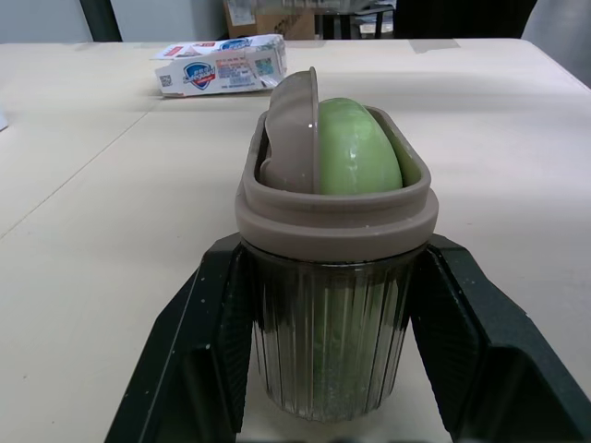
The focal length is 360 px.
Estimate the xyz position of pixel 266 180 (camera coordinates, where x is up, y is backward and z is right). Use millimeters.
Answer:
(9, -79, -7)

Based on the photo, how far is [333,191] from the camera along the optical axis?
0.240ft

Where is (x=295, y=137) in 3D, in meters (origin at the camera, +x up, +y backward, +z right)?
(0.017, -0.077, 0.000)

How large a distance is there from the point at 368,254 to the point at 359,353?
0.086ft

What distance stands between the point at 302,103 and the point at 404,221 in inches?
1.35

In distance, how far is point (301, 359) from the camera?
3.09 inches

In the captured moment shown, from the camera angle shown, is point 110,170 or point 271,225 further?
point 110,170

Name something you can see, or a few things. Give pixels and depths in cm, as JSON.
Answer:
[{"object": "case", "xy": [332, 210], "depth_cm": 6.6}]

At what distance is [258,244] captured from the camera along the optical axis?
2.85 inches

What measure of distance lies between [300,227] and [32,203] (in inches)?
8.06

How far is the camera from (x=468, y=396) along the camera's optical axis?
0.065 metres

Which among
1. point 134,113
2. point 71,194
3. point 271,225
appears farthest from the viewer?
point 134,113

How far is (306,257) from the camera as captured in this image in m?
0.067

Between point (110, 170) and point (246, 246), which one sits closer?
point (246, 246)

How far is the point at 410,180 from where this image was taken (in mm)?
79

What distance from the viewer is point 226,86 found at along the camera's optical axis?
1.098 ft

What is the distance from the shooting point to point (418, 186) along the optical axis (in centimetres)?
6.9

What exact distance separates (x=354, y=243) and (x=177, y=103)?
1.001ft
